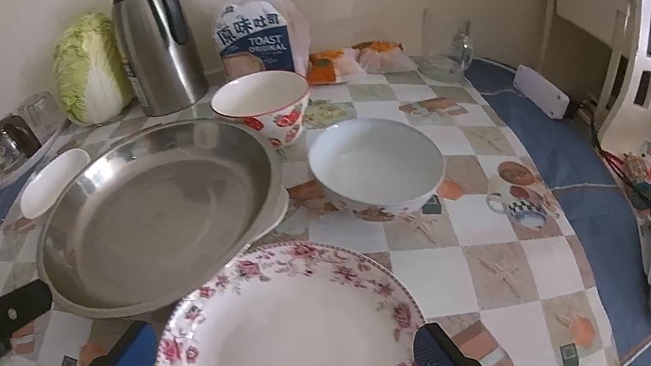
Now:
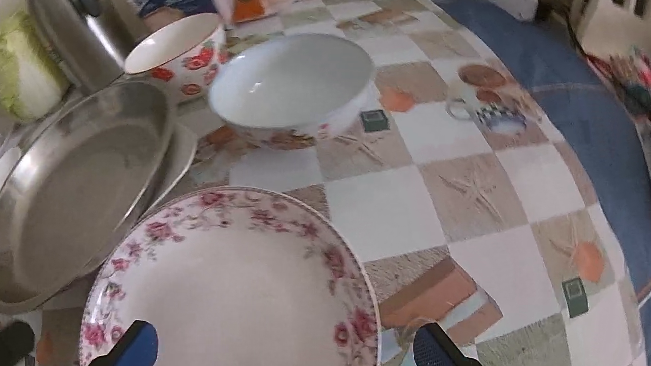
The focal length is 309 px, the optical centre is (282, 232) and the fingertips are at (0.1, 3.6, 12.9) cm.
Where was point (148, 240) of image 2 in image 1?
[236, 274]
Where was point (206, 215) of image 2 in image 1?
[294, 263]
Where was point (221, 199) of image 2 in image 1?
[312, 252]
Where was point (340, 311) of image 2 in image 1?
[402, 353]
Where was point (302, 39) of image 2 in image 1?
[385, 124]
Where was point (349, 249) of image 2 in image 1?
[417, 307]
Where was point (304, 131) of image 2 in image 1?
[390, 210]
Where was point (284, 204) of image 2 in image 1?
[368, 266]
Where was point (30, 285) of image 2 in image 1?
[96, 290]
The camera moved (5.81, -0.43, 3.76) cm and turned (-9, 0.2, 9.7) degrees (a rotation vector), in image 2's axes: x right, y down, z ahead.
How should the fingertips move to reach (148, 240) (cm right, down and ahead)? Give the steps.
Match in image 1: (236, 274)
Lens distortion: too large to triangulate
Estimated depth ≈ 19.6 cm
Right of the camera ≈ -9.1 cm
Down from the camera ≈ 0.5 cm
Offset = (right, down, depth) − fingertips = (-9.1, 0.5, 19.6) − (0.1, 3.6, 12.9) = (-9.2, -3.1, 6.7) cm
Would closing now pinch that exact spot? no
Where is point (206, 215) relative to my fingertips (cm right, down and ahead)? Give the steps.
Match in image 1: (294, 263)
Lens distortion: small
With the camera's turn undone = (294, 263) rotated by (9, -0.2, -9.7) degrees = (294, 212)
Parallax in x = 294 − 206 = 88 px
Pixels from centre = 294 − 282 = 12 px
Depth = (focal length × move right − pixels from centre × move ahead) / parallax = (309 × 5.81 − 12 × 3.76) / 88 = (1795.29 − 45.12) / 88 = 1750.17 / 88 = 19.9 cm
Right of the camera = (x − centre x) × depth / focal length = (206 − 282) × 19.9 / 309 = -4.9 cm
Down from the camera = (y − centre y) × depth / focal length = (215 − 232) × 19.9 / 309 = -1.1 cm
Offset = (right, down, depth) − fingertips = (-4.9, -1.1, 19.9) − (0.1, 3.6, 12.9) = (-5.0, -4.7, 7.0) cm
Would closing now pinch that exact spot? no
